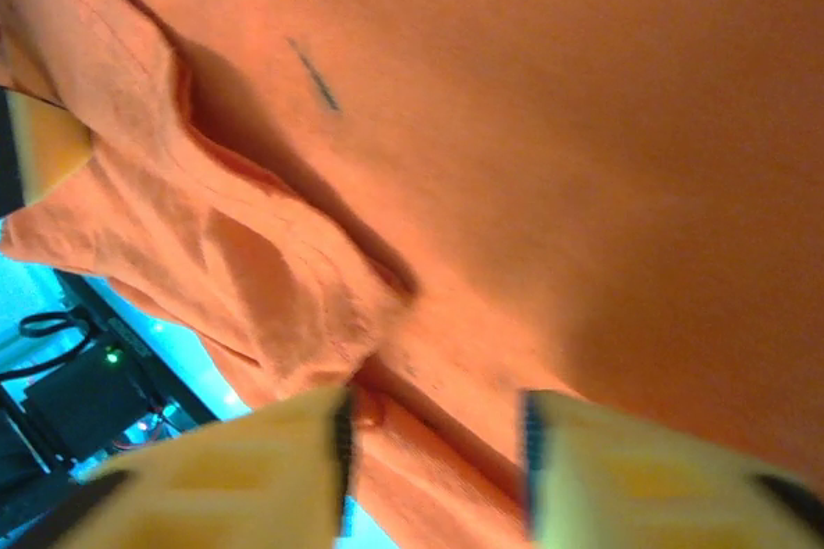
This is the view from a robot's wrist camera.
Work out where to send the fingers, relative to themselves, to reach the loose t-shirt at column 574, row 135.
Should be 1.7cm right, 5.0cm up and 0.1cm back.
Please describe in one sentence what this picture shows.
The picture shows a close view of crumpled orange fabric with blurred yellow gripper fingers in front of it, and dark equipment with a cable and small lights on a bright blue surface at the lower left.
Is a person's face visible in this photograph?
No, no face is visible.
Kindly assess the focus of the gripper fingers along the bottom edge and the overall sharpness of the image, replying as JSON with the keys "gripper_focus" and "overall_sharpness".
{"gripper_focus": "blurred", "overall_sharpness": "soft"}
